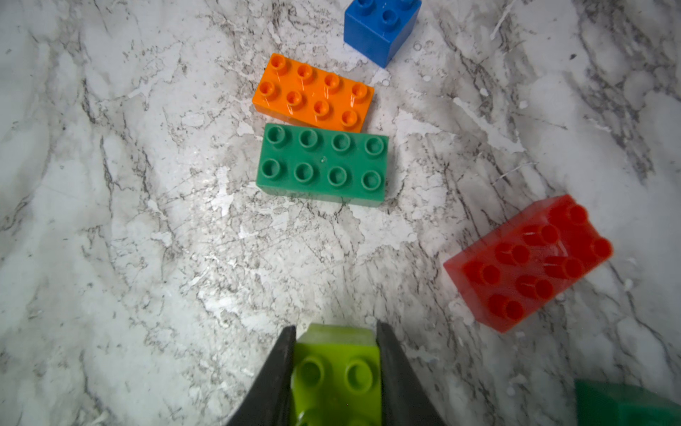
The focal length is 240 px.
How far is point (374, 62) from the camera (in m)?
0.150
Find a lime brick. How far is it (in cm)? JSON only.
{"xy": [337, 357], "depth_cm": 7.7}
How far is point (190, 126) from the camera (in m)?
0.144
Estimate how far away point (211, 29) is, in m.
0.155
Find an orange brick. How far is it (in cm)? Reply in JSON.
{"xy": [303, 95], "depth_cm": 13.7}
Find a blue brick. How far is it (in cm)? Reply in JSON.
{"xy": [379, 21], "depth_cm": 12.9}
